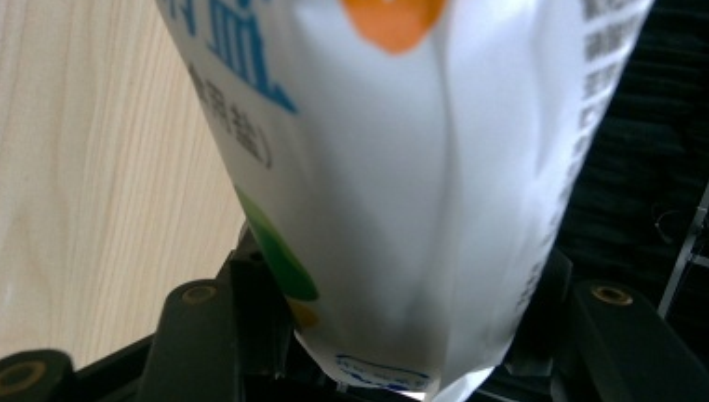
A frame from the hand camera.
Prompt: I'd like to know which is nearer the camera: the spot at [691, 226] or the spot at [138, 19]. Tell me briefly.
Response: The spot at [138, 19] is nearer.

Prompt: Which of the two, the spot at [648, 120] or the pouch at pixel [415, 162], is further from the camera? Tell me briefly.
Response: The spot at [648, 120], I'd say.

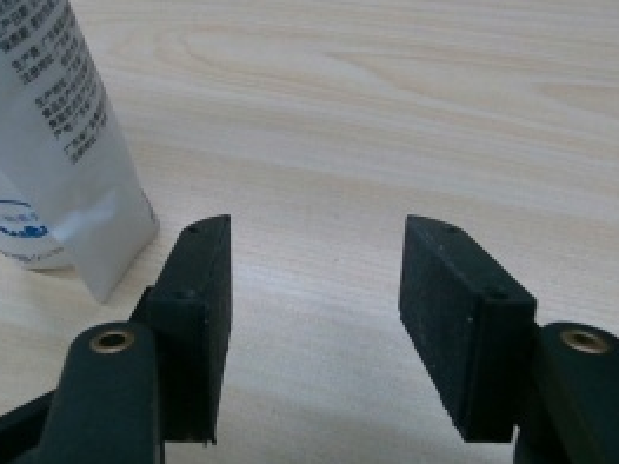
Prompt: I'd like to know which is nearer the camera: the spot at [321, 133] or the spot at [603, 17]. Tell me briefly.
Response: The spot at [321, 133] is nearer.

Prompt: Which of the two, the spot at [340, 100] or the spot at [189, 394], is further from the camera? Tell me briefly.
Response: The spot at [340, 100], I'd say.

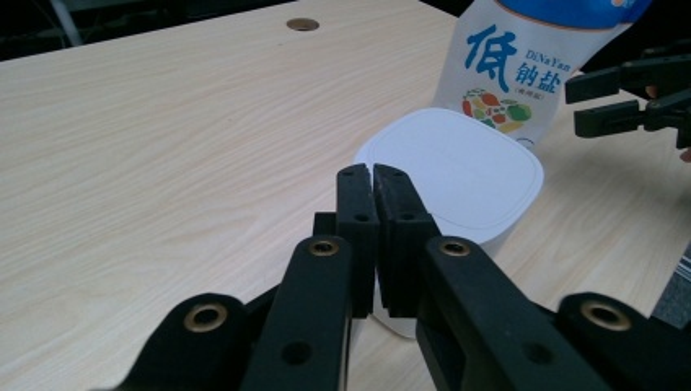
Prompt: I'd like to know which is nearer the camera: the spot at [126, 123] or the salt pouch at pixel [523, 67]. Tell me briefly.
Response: The salt pouch at pixel [523, 67] is nearer.

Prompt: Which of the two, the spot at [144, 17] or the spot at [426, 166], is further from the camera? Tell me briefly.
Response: The spot at [144, 17], I'd say.

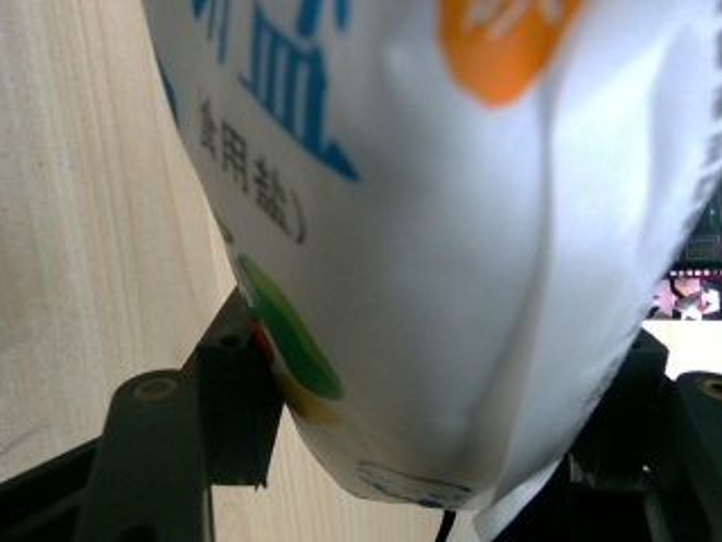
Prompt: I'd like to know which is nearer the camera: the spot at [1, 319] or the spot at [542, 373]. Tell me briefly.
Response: The spot at [542, 373] is nearer.

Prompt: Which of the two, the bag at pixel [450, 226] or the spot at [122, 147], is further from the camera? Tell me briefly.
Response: The spot at [122, 147], I'd say.

